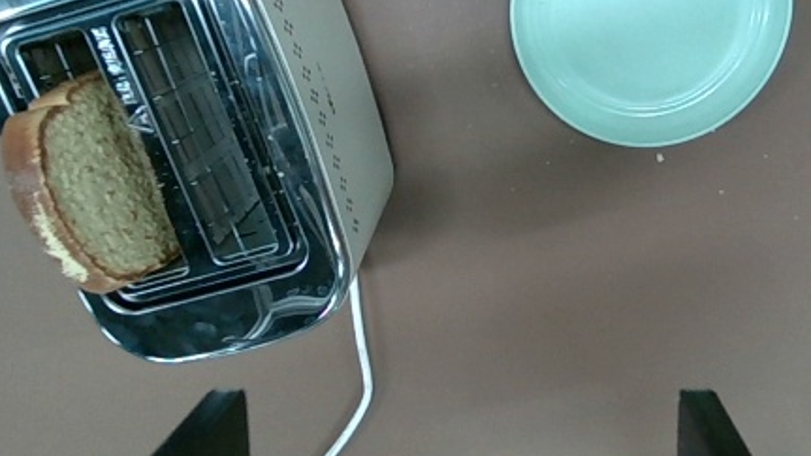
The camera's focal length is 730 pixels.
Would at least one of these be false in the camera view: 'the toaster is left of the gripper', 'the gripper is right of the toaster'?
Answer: No
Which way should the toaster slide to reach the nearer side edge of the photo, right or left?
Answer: Left
